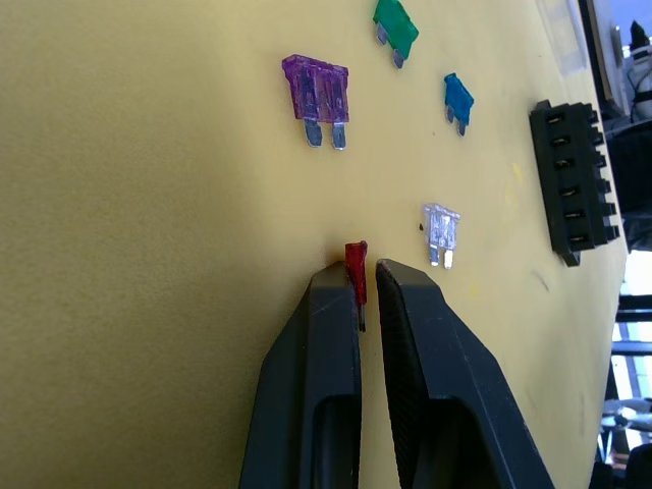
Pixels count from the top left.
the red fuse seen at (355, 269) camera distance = 3.7 inches
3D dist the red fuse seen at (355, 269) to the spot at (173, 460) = 2.0 inches
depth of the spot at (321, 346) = 2.7 inches
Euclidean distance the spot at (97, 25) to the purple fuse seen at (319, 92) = 1.8 inches
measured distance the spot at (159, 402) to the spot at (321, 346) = 1.1 inches
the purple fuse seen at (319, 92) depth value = 3.7 inches
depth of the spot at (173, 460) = 2.5 inches
